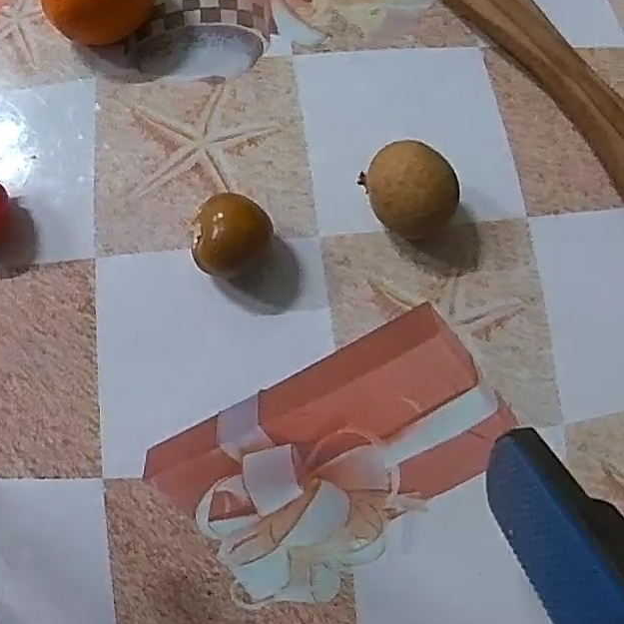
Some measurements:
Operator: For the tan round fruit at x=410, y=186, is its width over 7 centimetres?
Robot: nope
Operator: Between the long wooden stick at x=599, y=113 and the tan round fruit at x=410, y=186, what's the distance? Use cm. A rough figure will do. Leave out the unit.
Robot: 8
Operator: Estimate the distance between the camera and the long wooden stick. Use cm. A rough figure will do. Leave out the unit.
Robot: 17
